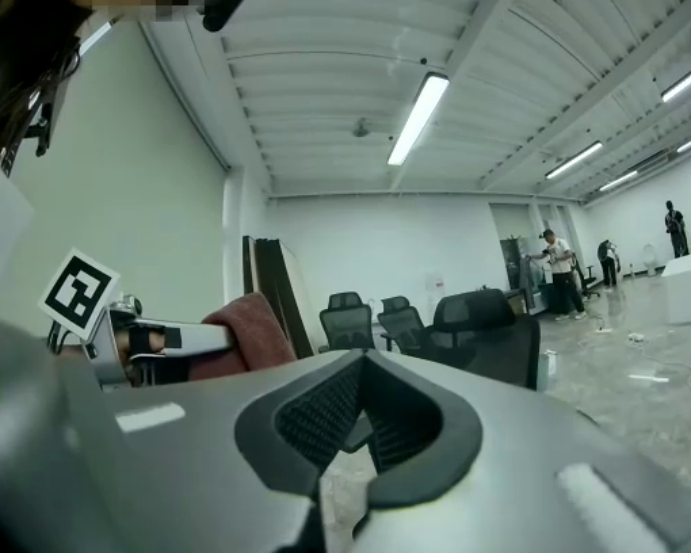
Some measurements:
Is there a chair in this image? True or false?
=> true
